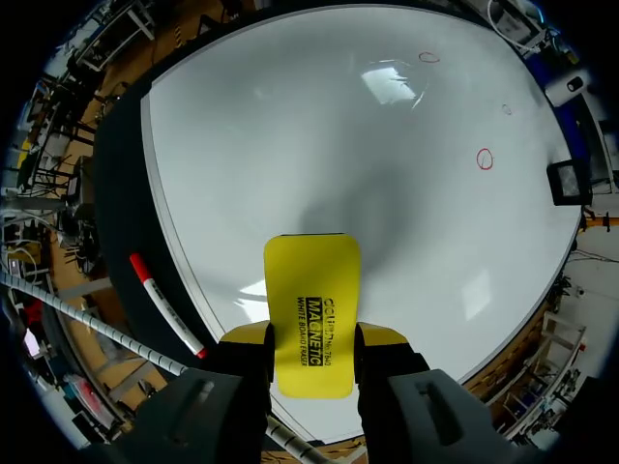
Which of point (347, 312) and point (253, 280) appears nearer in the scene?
point (347, 312)

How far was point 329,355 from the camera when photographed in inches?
3.70

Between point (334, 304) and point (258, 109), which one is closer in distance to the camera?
point (334, 304)

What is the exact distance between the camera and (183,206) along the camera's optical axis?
0.547 feet

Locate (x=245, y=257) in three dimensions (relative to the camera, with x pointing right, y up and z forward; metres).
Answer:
(-0.060, -0.018, 0.169)

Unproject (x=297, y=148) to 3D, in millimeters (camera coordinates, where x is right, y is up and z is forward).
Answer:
(-15, 76, 165)

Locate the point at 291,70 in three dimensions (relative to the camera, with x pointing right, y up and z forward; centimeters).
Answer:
(-2.4, 17.5, 16.1)

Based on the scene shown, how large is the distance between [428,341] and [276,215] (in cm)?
20.2

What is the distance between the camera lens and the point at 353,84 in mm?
162

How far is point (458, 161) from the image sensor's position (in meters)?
0.16

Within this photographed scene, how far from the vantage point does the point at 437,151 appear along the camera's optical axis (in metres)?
0.16

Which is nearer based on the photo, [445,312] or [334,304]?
[334,304]

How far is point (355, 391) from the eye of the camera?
0.17 m

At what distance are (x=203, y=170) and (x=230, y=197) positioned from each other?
42 mm

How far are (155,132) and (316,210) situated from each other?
21.7 cm

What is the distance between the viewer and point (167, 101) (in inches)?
6.37

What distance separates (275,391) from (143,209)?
0.825ft

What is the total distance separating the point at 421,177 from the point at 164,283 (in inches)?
11.17

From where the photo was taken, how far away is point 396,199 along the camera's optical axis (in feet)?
0.55

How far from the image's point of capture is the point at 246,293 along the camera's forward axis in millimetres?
170

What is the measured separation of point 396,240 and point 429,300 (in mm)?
73
